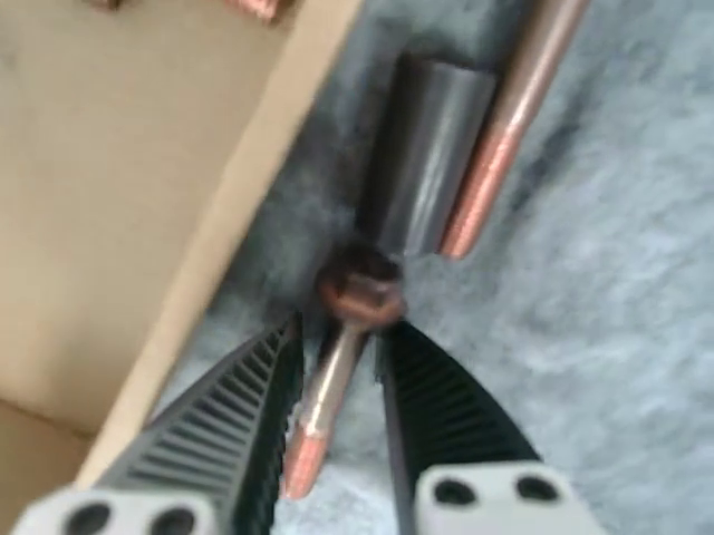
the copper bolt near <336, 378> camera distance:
125 millimetres
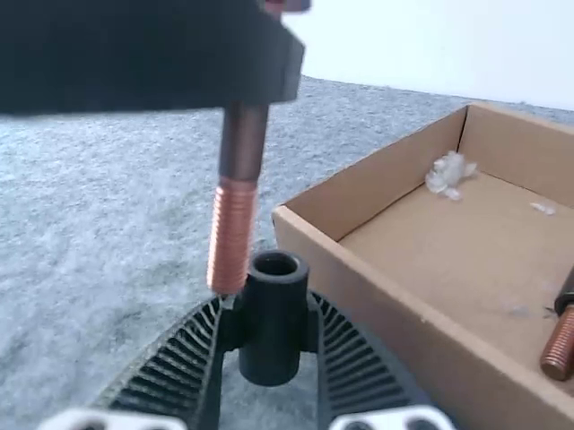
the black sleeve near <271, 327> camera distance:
111 millimetres
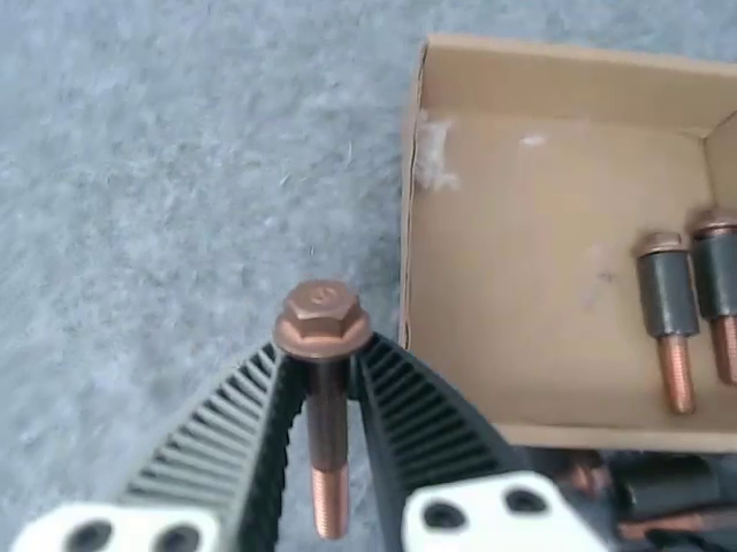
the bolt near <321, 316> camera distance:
106 millimetres
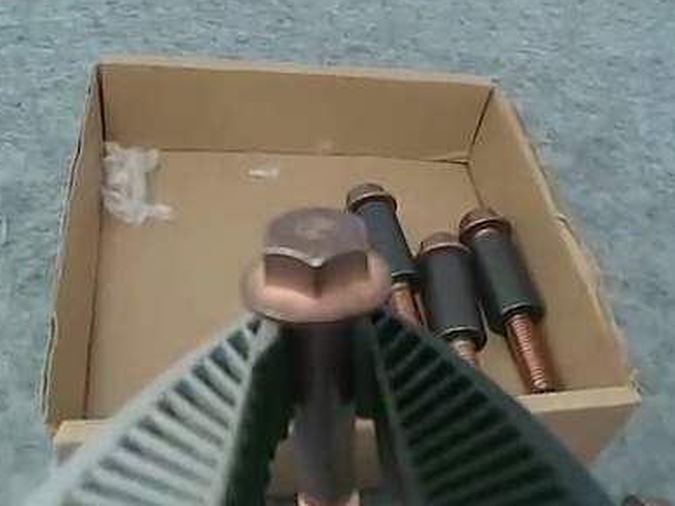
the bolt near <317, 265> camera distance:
103 millimetres
